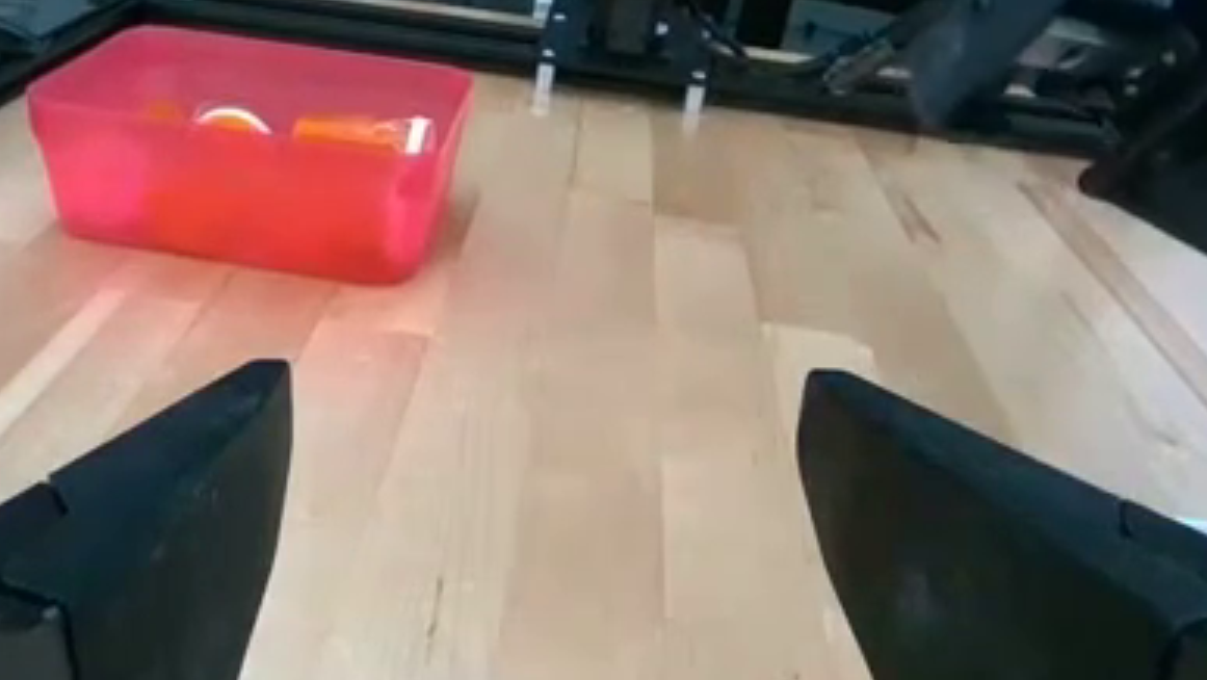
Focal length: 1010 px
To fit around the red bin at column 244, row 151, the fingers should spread 17.8 cm.
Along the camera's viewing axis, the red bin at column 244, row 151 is 41.5 cm out.
